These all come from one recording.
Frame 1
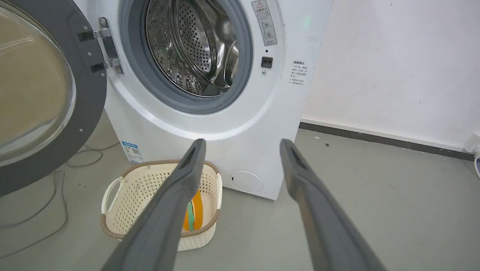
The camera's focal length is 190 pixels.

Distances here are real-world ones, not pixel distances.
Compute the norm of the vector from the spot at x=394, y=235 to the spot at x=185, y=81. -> 996 mm
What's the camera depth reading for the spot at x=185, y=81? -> 836 mm
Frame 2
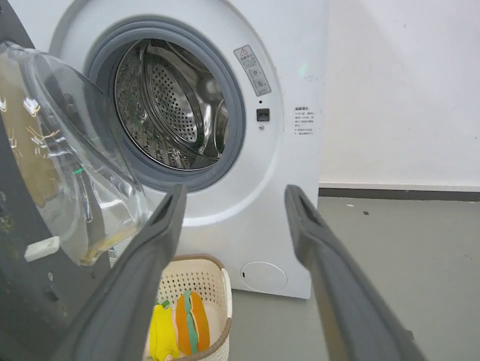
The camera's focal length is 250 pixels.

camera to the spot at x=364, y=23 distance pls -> 748 mm
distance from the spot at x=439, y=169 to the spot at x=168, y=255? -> 1122 mm
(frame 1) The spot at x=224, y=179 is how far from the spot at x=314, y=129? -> 625 mm
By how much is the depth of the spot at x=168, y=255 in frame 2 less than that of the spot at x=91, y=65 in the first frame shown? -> 355 mm
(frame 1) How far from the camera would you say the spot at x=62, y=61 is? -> 346 mm
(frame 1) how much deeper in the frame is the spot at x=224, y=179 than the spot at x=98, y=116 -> 163 mm
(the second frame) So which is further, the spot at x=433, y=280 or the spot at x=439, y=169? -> The spot at x=439, y=169
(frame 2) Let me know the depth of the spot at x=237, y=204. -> 541 mm
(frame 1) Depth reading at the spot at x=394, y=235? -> 590 mm
